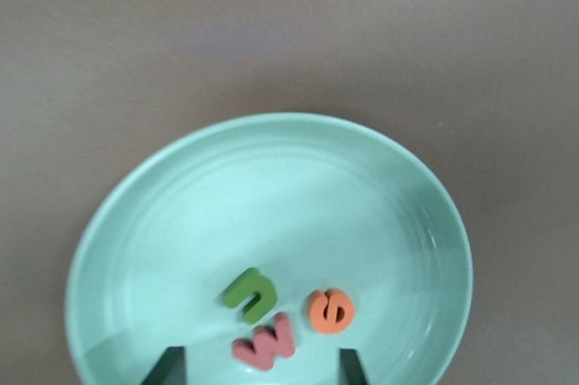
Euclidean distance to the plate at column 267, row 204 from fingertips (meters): 0.076
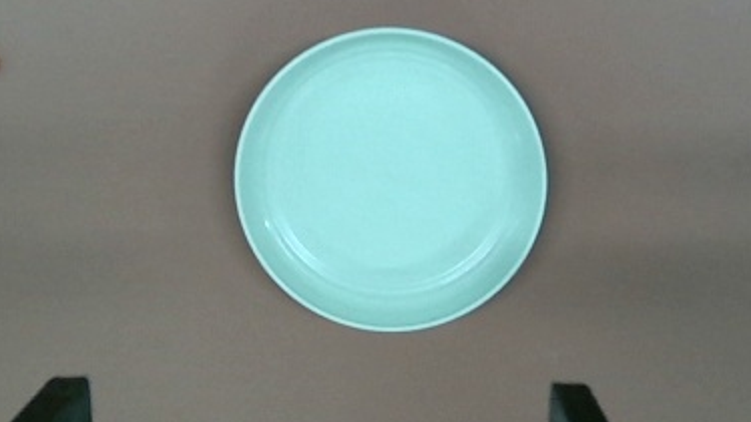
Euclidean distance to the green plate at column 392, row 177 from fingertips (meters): 0.349
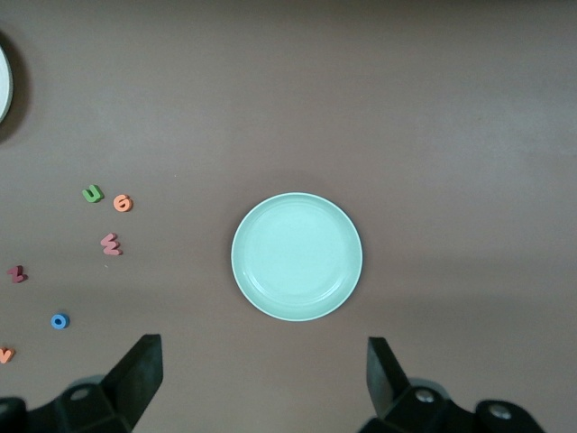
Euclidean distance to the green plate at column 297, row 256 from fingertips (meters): 0.382
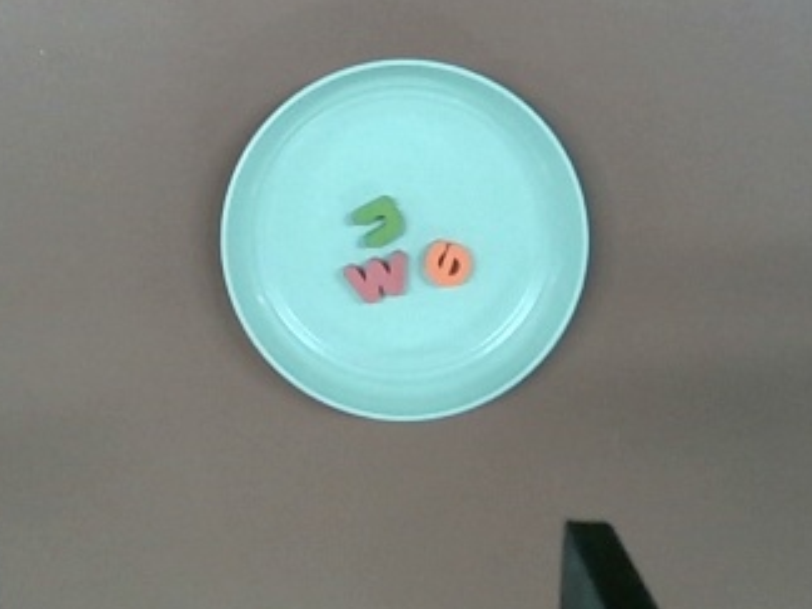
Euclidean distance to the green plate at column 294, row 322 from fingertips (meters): 0.384
